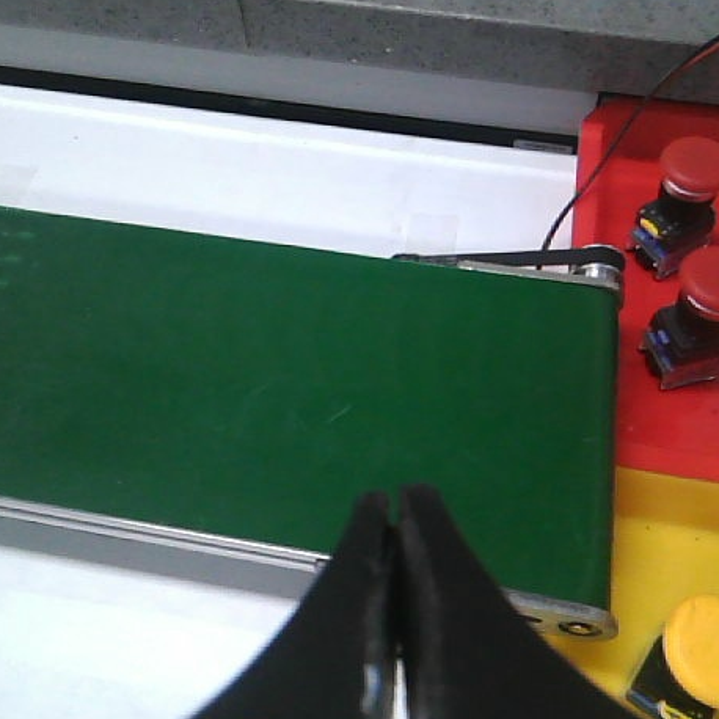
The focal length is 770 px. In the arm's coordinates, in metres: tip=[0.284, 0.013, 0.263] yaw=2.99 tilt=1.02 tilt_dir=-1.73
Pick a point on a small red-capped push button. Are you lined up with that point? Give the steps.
Small red-capped push button: pixel (699, 165)
Spot straight below the gripper: below the picture
Gap right in the picture ≈ 0.155 m
Gap up in the picture ≈ 0.266 m
Picture right, in the arm's axes = (cos(yaw), sin(yaw)) = (cos(2.99), sin(2.99)) = (-0.989, 0.151)
Picture up, in the arm's axes = (-sin(yaw), cos(yaw)) = (-0.151, -0.989)
Move = gap right · picture right + gap up · picture up = 0.155 · (-0.989, 0.151) + 0.266 · (-0.151, -0.989) = (-0.193, -0.240) m
Goal = tip + move = (0.284, 0.013) + (-0.193, -0.240) = (0.091, -0.227) m
Distance to move = √((-0.193)² + (-0.240)²) = 0.308 m
Lined up (within 0.02 m)? 0.308 ≥ 0.02, so no
